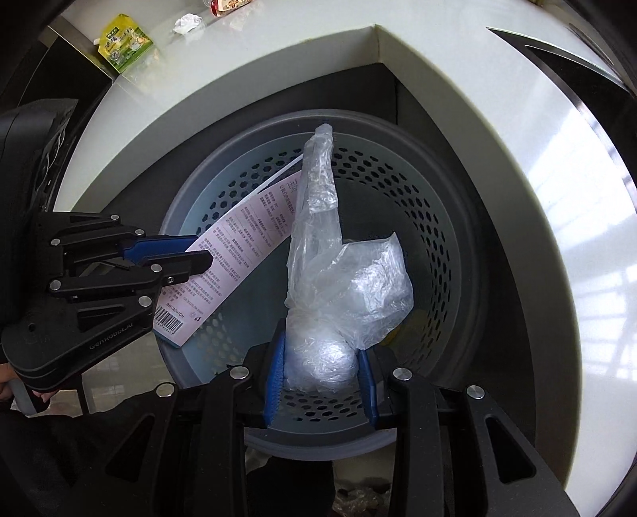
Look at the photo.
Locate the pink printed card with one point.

[235, 255]

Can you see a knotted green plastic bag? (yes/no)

No

